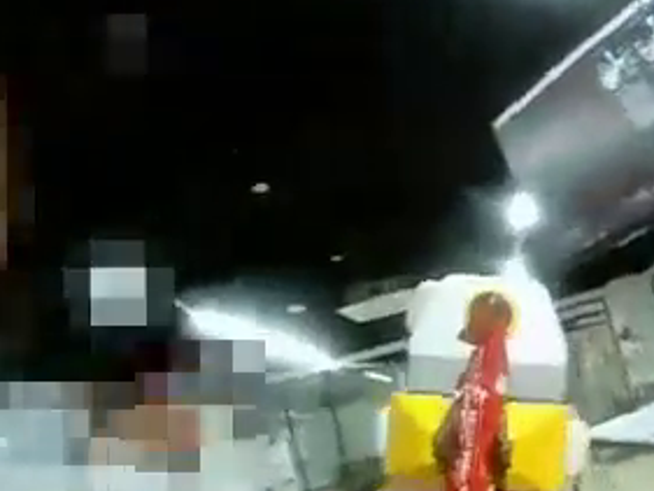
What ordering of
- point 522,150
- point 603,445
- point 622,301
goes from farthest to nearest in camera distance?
point 622,301
point 522,150
point 603,445

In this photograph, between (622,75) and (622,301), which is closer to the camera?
(622,75)

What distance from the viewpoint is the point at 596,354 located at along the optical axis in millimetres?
4536

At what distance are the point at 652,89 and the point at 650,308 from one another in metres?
4.903

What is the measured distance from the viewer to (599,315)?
468.4 cm

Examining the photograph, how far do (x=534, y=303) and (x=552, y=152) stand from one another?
28.23 inches

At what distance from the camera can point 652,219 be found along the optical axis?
25.99 inches

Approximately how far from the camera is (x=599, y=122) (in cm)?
73.7

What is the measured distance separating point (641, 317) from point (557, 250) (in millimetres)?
4663

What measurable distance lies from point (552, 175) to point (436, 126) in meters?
2.242

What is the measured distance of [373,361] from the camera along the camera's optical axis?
4935mm

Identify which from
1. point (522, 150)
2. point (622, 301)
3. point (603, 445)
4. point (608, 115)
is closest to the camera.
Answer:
point (603, 445)

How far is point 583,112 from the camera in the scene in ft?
2.527

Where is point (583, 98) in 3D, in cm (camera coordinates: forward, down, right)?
(76.7, -28.0, 43.2)

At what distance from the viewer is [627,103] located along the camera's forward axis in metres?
0.679

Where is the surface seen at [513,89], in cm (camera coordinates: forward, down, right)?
(269.2, -96.6, 104.3)

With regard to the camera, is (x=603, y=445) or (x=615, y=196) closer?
(x=603, y=445)

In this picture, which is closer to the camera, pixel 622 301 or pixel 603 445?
pixel 603 445

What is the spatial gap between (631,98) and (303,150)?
2502 millimetres

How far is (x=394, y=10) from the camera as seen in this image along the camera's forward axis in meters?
2.145

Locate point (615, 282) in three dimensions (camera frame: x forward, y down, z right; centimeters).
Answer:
(476.0, 32.8, 314.7)

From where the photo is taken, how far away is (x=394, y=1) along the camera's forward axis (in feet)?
6.880

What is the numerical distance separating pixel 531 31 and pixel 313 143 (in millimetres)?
1427
